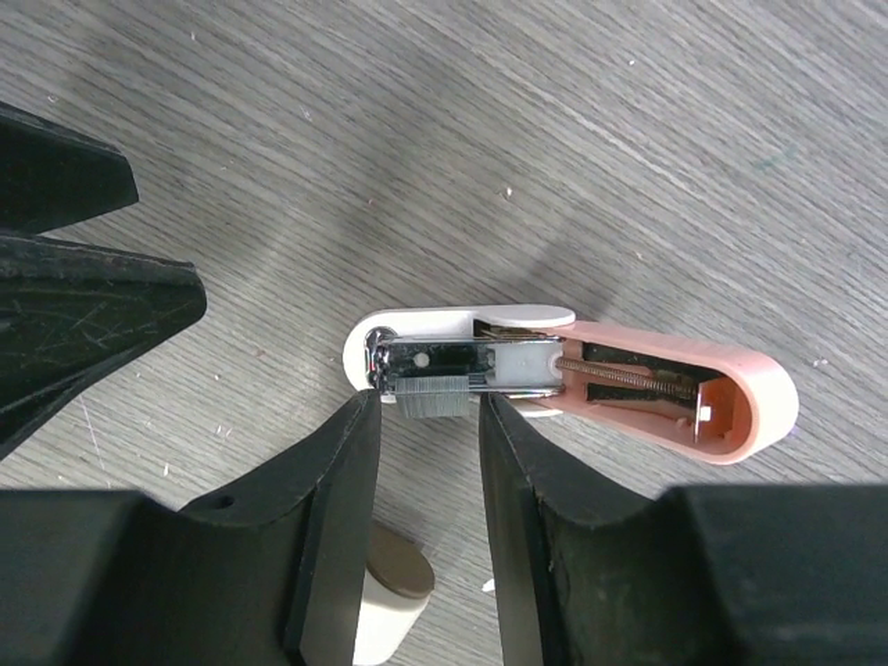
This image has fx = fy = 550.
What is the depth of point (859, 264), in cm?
17.0
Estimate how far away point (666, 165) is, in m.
0.160
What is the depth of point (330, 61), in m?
0.149
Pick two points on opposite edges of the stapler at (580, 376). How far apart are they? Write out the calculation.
Actual size ≈ 11.2 cm
Edge pixels: (347, 341), (797, 409)
Size in pixels = √((797 - 347)² + (409 - 341)²) = 455 px
